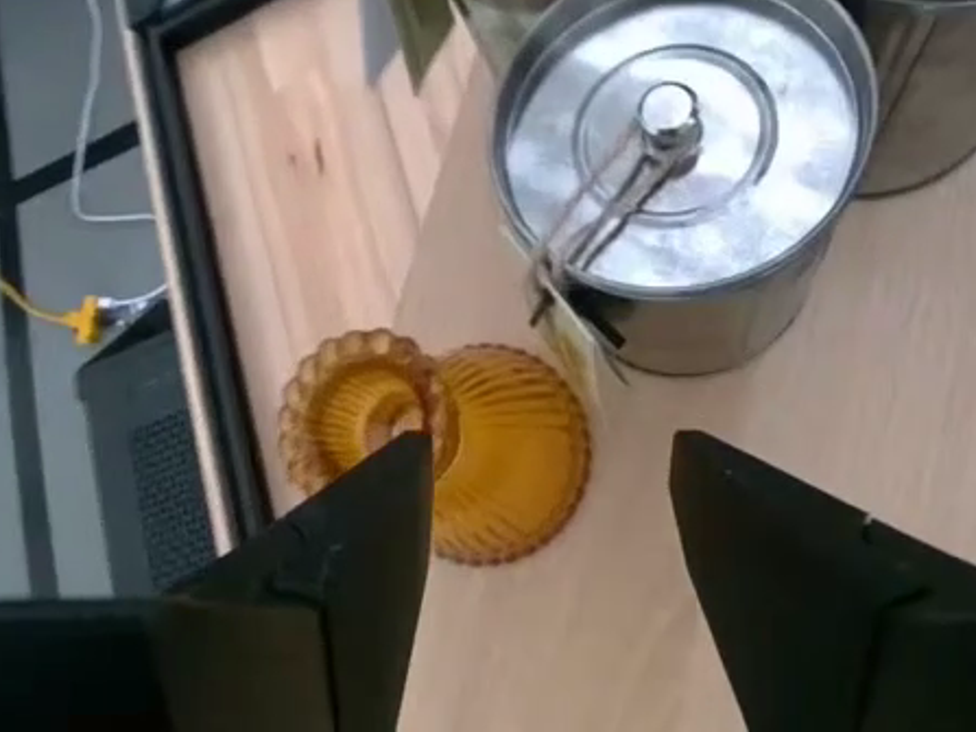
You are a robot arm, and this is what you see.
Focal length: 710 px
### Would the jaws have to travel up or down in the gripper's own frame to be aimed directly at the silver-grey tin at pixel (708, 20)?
Up.

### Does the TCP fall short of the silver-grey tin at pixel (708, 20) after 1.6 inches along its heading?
Yes.

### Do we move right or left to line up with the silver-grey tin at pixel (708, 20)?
Right.

